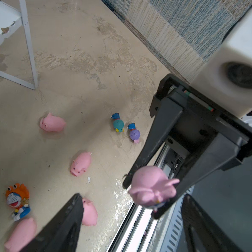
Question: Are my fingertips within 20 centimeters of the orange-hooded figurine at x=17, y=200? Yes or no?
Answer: no

